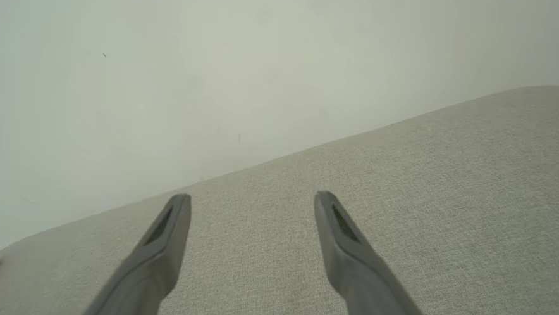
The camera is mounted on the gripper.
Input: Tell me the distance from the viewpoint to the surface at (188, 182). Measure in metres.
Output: 0.711
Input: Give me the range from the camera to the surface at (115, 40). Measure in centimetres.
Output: 58.5
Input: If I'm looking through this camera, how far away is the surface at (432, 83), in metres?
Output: 0.615
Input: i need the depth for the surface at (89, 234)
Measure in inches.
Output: 18.0
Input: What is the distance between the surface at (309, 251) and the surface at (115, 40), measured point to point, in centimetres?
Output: 55.5
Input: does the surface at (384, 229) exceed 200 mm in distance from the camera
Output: yes
